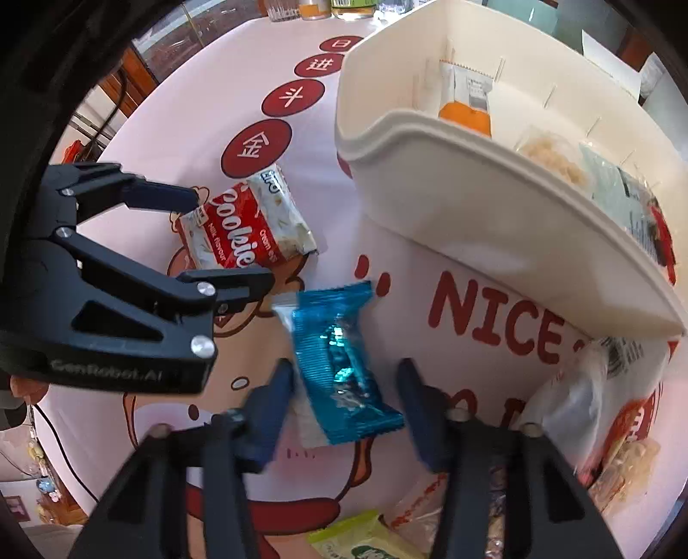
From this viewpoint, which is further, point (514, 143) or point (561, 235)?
point (514, 143)

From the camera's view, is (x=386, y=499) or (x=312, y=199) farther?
(x=312, y=199)

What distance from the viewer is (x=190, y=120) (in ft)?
0.618

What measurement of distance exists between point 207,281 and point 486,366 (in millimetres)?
137

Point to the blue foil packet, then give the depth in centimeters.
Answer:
(344, 366), 11.1 centimeters

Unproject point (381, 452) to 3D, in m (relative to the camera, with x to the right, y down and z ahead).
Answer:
(0.019, 0.079, 0.115)

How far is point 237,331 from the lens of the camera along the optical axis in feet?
0.445

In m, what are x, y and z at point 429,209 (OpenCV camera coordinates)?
(0.034, -0.034, 0.096)

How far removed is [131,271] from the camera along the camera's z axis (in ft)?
0.219

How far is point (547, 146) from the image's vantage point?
0.113 metres

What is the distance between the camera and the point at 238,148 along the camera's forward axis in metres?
0.167

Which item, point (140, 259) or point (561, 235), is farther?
point (140, 259)

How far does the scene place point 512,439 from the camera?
0.213 ft

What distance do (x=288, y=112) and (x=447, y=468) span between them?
0.241 m

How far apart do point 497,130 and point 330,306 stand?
0.619 feet

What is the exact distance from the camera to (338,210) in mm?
146

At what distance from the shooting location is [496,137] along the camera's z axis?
14.9cm

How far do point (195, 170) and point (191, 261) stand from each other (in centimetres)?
8.8
